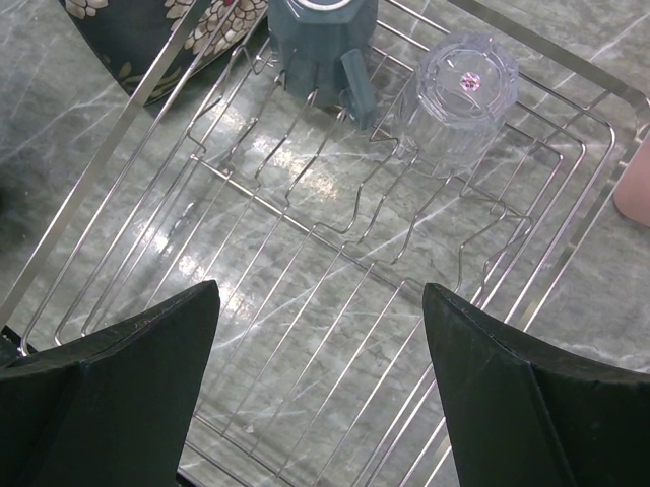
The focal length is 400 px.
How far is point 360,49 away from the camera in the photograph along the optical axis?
0.891 ft

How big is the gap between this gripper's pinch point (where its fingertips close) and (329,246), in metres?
0.226

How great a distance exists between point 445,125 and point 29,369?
24.8 cm

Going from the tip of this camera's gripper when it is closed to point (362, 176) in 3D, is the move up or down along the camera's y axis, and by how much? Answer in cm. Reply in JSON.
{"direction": "up", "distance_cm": 8.0}

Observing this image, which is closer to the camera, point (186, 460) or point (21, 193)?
point (186, 460)

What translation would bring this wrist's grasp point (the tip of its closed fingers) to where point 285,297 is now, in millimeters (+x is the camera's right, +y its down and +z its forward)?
(-39, 34, 226)

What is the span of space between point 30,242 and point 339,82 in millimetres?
348

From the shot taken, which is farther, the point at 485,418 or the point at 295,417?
the point at 295,417

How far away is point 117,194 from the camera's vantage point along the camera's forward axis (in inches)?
15.52

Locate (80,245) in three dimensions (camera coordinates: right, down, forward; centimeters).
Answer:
(-25.1, 0.4, 39.4)

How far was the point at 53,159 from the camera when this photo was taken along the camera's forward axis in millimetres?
402

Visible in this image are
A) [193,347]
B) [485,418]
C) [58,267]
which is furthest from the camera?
[58,267]

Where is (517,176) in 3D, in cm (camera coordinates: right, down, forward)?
(16.9, -6.0, 36.4)

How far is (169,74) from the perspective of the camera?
14.93 inches

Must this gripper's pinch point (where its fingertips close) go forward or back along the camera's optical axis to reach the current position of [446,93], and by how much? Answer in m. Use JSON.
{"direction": "forward", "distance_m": 0.110}

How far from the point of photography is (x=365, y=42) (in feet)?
0.897

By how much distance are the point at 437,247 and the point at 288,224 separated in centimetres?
13.9

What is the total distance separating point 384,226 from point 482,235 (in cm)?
9.0

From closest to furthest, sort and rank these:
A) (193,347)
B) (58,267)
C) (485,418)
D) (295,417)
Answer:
(485,418) → (193,347) → (295,417) → (58,267)

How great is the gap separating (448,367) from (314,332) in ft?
0.870

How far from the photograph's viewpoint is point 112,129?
39.1 centimetres

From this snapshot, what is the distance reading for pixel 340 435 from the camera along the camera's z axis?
0.365 m

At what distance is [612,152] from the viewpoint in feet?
1.176

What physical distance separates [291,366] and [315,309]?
57 millimetres

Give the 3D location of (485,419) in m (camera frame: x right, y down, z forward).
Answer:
(0.034, 0.039, 0.087)

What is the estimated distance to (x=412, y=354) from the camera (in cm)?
36.3

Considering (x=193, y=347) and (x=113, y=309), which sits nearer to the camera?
(x=193, y=347)
